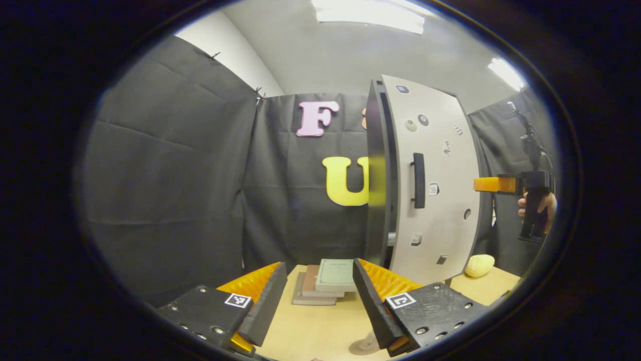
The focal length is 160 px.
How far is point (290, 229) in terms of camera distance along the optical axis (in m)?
1.021

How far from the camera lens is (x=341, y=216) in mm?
986

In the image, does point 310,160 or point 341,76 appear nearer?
point 310,160

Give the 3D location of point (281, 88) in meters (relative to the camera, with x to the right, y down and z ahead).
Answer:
(-0.828, -2.406, 3.002)

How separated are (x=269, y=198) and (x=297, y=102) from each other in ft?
3.142

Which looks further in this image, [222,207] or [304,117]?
[304,117]

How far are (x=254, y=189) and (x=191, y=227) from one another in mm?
545

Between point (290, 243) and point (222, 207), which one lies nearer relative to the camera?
point (222, 207)

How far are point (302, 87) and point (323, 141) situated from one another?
9.003ft

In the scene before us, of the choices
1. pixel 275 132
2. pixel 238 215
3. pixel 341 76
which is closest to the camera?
pixel 238 215

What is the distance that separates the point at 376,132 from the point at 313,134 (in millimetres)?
625

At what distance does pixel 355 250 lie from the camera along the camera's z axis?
938 millimetres

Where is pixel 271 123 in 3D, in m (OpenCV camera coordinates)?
(-0.387, -0.545, 1.203)

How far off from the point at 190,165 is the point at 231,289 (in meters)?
0.880

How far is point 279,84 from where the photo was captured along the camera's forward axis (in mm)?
2846

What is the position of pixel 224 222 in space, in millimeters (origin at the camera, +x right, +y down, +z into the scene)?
(-597, 293, 863)

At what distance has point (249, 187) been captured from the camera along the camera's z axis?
3.526 feet

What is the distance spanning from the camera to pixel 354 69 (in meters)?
2.160

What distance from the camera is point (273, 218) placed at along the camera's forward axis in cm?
104.1

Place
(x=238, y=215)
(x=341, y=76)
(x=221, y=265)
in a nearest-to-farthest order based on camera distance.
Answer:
1. (x=221, y=265)
2. (x=238, y=215)
3. (x=341, y=76)

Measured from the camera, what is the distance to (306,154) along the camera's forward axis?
1103 mm

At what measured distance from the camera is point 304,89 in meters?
3.010

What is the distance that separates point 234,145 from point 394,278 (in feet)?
3.935
